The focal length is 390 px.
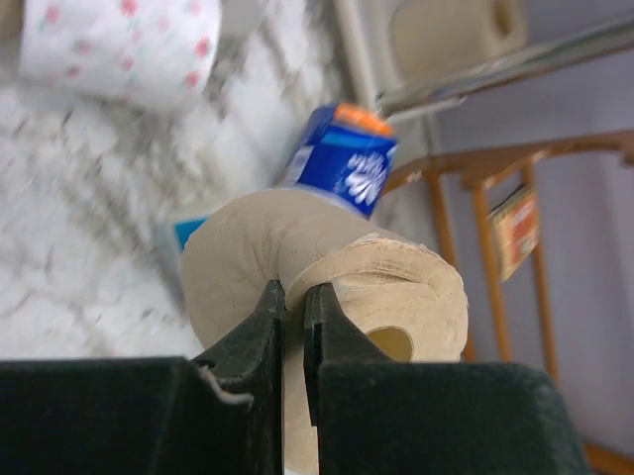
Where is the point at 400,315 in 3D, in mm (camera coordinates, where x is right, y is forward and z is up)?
(33, 155, -30)

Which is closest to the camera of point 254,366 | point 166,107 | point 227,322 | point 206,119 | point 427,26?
point 254,366

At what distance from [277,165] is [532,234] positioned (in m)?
0.322

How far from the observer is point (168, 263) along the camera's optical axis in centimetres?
36.9

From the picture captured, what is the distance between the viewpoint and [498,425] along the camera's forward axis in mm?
31

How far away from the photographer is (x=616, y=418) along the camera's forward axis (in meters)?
0.541

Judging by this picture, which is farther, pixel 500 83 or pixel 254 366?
pixel 500 83

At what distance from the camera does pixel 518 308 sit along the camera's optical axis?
56.7cm

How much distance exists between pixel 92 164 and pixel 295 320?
0.955ft

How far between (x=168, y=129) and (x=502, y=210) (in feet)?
1.164

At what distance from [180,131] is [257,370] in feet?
1.150

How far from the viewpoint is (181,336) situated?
1.243 ft

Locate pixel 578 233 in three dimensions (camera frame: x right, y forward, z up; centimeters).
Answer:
(33.3, 49.6, 0.8)

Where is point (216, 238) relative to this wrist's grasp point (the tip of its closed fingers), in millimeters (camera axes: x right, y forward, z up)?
(-42, 36, 18)

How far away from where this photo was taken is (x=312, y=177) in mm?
367

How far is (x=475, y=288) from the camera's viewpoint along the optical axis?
0.618 m

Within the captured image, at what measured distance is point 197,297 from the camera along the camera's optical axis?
0.606ft

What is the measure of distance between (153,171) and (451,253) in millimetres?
451

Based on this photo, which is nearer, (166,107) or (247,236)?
(247,236)

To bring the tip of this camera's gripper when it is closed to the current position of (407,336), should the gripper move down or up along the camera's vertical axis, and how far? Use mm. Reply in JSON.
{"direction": "down", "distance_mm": 22}

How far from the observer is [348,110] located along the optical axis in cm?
38.9

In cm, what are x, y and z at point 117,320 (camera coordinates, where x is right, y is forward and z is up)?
(-17.8, 34.3, -7.2)

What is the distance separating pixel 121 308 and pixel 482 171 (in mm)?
383

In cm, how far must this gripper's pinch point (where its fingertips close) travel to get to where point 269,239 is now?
2.6

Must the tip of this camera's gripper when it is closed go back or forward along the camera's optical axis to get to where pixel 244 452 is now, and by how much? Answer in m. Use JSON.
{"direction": "back", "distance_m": 0.096}

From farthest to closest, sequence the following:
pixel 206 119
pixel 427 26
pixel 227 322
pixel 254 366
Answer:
pixel 427 26 → pixel 206 119 → pixel 227 322 → pixel 254 366

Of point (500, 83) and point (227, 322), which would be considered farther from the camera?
point (500, 83)
